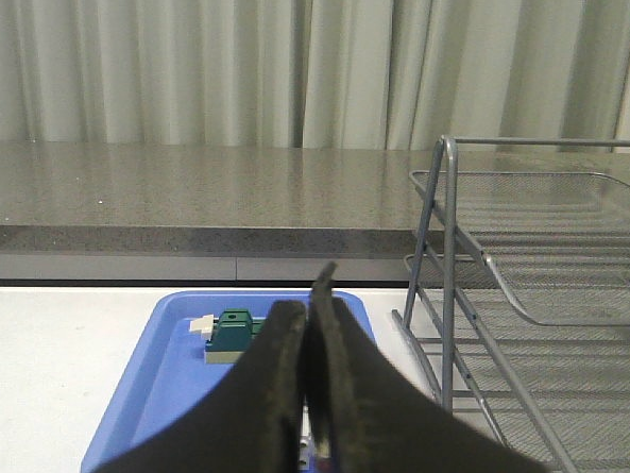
Prompt: Depth estimate for the spot at column 65, row 253, please.
Response: 0.741m

Prompt: Say the depth of the spot at column 490, row 37.
Response: 1.134m

Prompt: What's the distance from my viewpoint to the spot at column 243, row 145?
Response: 1.183m

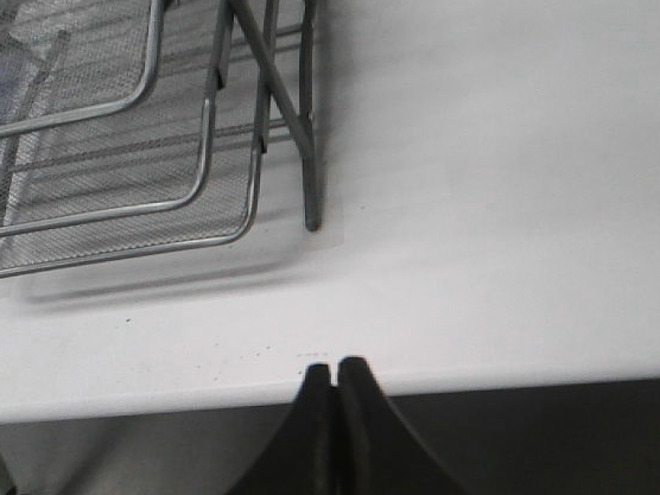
Prompt: Depth estimate for the spot at column 586, row 476, please.
Response: 0.895m

Prompt: Say the depth of the spot at column 528, row 64.
Response: 0.419m

Prompt: What's the distance from my viewpoint to the spot at column 302, row 68?
Response: 0.461m

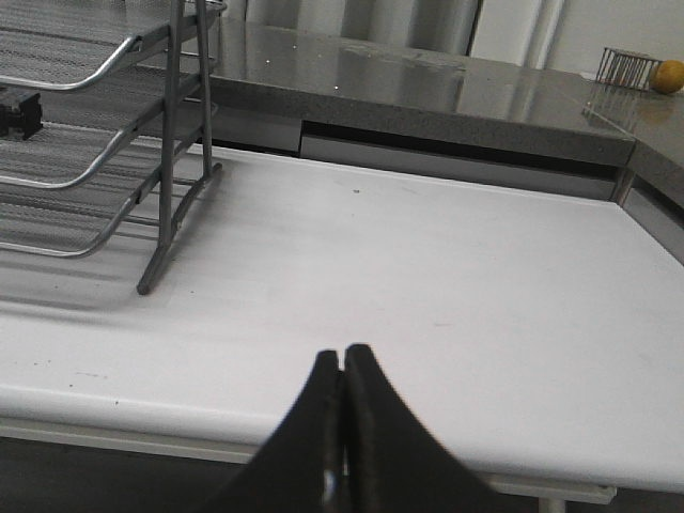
Prompt: Depth estimate for the spot at column 408, row 404, please.
Response: 0.357m

Prompt: Say the depth of the spot at column 429, row 109.
Response: 0.704m

Prompt: What's the distance from my viewpoint to the spot at column 570, row 156?
Response: 0.724m

